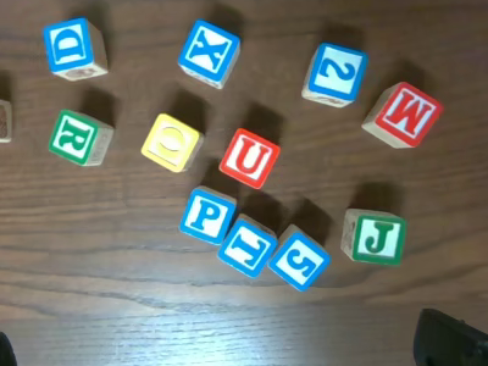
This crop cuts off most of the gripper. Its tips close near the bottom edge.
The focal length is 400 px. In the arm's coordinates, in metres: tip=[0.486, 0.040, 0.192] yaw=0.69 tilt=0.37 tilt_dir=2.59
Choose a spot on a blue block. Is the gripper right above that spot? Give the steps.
Blue block: pixel (247, 249)
Where the gripper would land: (233, 243)
Error right in the picture ≈ 0.009 m
Error up in the picture ≈ -0.005 m
Picture right, in the arm's axes = (cos(yaw), sin(yaw)) = (cos(0.69), sin(0.69)) = (0.771, 0.637)
Picture up, in the arm's axes = (-sin(yaw), cos(yaw)) = (-0.637, 0.771)
Move = error right · picture right + error up · picture up = 0.009 · (0.771, 0.637) + (-0.005) · (-0.637, 0.771) = (0.010, 0.002) m
New position = tip + move = (0.486, 0.040) + (0.010, 0.002) = (0.496, 0.042) m
Length of the move = √(0.010² + 0.002²) = 0.010 m
Lined up (within 0.02 m)? 0.010 < 0.02, so yes
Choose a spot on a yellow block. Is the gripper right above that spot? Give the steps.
Yellow block: pixel (173, 142)
Where the gripper would land: (233, 243)
Error right in the picture ≈ -0.040 m
Error up in the picture ≈ 0.065 m
Picture right, in the arm's axes = (cos(yaw), sin(yaw)) = (cos(0.69), sin(0.69)) = (0.771, 0.637)
Picture up, in the arm's axes = (-sin(yaw), cos(yaw)) = (-0.637, 0.771)
Move = error right · picture right + error up · picture up = -0.040 · (0.771, 0.637) + 0.065 · (-0.637, 0.771) = (-0.072, 0.025) m
New position = tip + move = (0.486, 0.040) + (-0.072, 0.025) = (0.414, 0.065) m
Length of the move = √((-0.072)² + 0.025²) = 0.076 m
Lined up (within 0.02 m)? 0.076 ≥ 0.02, so no
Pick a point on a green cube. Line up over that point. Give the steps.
Green cube: pixel (81, 137)
Where the gripper would land: (233, 243)
Error right in the picture ≈ -0.103 m
Error up in the picture ≈ 0.069 m
Picture right, in the arm's axes = (cos(yaw), sin(yaw)) = (cos(0.69), sin(0.69)) = (0.771, 0.637)
Picture up, in the arm's axes = (-sin(yaw), cos(yaw)) = (-0.637, 0.771)
Move = error right · picture right + error up · picture up = -0.103 · (0.771, 0.637) + 0.069 · (-0.637, 0.771) = (-0.123, -0.012) m
New position = tip + move = (0.486, 0.040) + (-0.123, -0.012) = (0.363, 0.028) m
Length of the move = √((-0.123)² + (-0.012)²) = 0.124 m
Already lined up (within 0.02 m)? 0.124 ≥ 0.02, so no
